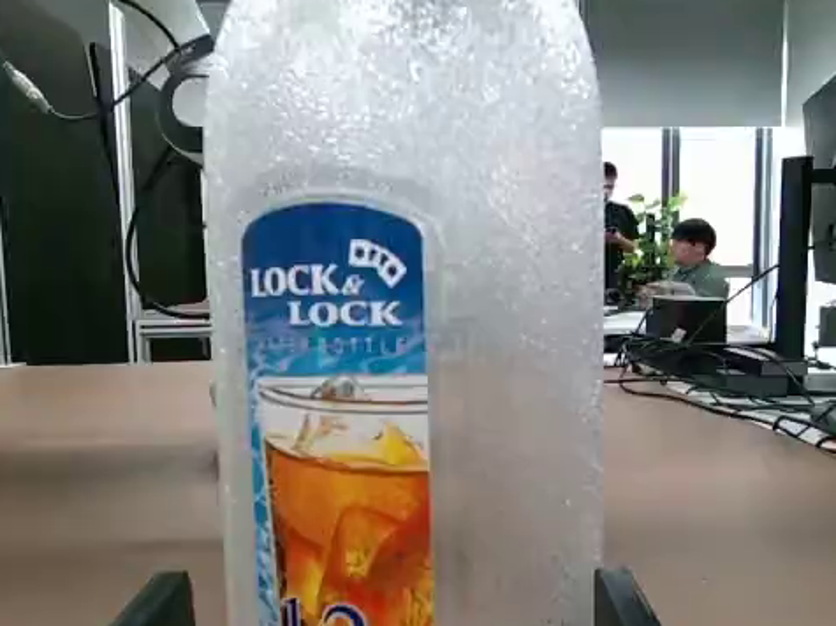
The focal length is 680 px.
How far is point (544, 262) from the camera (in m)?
0.13
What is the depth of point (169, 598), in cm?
12.8
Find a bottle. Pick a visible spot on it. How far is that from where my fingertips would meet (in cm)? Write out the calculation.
Where the fingertips would meet: pixel (399, 579), depth: about 15.6 cm
Bottle: pixel (402, 127), depth: about 11.9 cm
Forward = object depth - fingertip depth = 11.9 - 15.6 = -3.7 cm
Right of the fingertips: about 0.2 cm
Down from the fingertips: about -9.2 cm
Straight-line distance = sqrt(forward^2 + right^2 + down^2) = sqrt((-3.7)^2 + 0.2^2 + (-9.2)^2) = 9.9 cm
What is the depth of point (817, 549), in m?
0.40
